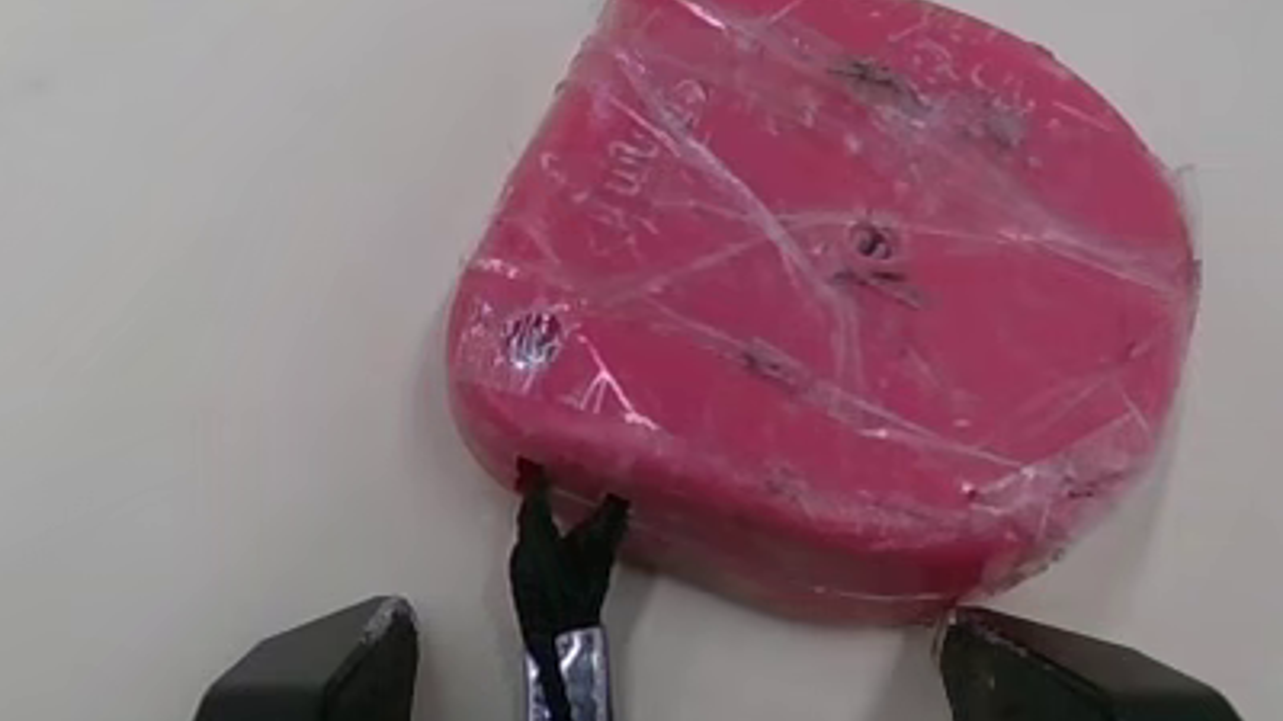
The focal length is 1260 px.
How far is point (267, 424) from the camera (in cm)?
11.3
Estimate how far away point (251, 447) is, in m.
0.112
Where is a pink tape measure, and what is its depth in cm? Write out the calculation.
Position in the image: (829, 283)
Endpoints: (514, 173), (1158, 428)
Size in pixels = √((1158 − 514)² + (428 − 173)²) = 693 px
Actual size ≈ 5.7 cm
Depth = focal length × actual size ÷ size in pixels = 1260 × 5.7 ÷ 693 = 10.4 cm
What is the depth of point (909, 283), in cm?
10.4
